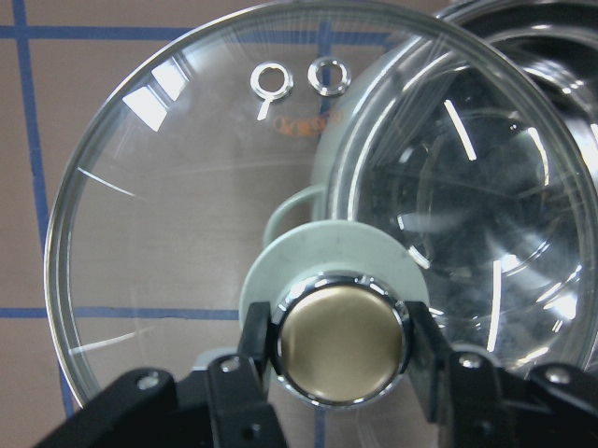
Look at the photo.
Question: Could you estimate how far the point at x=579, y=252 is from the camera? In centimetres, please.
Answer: Roughly 20.1 centimetres from the viewpoint.

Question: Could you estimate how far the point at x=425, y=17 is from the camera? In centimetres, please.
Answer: Roughly 17.9 centimetres from the viewpoint.

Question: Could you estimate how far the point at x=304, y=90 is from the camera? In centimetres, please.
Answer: Roughly 23.9 centimetres from the viewpoint.

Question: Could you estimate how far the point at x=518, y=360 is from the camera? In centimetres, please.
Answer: Roughly 20.6 centimetres from the viewpoint.

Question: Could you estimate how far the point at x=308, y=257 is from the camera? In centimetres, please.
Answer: Roughly 15.1 centimetres from the viewpoint.

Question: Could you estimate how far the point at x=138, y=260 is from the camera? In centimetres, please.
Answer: Roughly 36.6 centimetres from the viewpoint.

